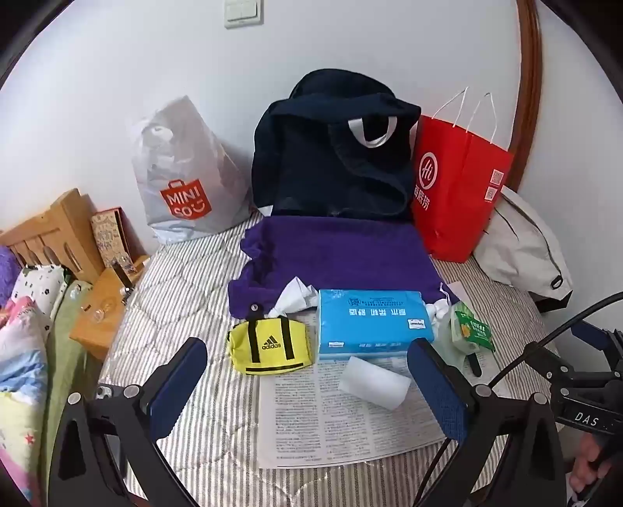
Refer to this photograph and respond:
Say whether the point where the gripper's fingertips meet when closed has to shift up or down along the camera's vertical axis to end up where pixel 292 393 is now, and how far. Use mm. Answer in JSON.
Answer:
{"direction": "down", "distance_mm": 122}

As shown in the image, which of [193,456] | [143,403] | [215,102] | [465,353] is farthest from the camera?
[215,102]

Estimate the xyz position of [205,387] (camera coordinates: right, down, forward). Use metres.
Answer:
(-0.140, 0.159, 0.277)

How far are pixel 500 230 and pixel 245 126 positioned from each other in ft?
2.119

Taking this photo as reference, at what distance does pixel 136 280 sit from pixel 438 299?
81.9cm

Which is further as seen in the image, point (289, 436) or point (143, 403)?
point (289, 436)

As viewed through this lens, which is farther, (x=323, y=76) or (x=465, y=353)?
(x=323, y=76)

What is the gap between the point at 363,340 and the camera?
0.279 metres

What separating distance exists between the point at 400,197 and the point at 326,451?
45.8 centimetres

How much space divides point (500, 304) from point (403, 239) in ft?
0.874

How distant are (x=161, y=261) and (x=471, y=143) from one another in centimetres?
65.0

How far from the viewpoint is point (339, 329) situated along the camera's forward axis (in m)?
0.288

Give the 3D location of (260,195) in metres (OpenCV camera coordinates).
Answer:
(-0.109, -0.173, 0.523)

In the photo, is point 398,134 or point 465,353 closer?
point 465,353

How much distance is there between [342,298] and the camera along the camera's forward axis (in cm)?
32.0

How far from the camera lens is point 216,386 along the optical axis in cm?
28.1

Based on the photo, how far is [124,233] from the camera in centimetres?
67.1

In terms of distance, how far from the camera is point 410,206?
0.537m

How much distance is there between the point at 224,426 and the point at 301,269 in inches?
11.48

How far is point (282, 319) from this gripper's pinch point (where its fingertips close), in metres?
0.197

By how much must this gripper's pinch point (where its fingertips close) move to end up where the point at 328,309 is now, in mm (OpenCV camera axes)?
(28, 15, 177)

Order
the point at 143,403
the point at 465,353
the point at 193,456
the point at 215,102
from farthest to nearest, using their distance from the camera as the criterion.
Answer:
the point at 215,102 → the point at 465,353 → the point at 193,456 → the point at 143,403

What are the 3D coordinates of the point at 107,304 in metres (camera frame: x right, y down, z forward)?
(-0.645, 0.108, 0.564)

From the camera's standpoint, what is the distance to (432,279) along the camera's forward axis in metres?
0.387

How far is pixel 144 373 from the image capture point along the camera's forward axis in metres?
0.276

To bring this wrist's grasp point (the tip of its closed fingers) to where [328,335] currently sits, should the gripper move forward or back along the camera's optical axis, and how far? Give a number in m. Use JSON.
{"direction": "forward", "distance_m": 0.152}

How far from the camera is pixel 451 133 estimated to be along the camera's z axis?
33.6 cm
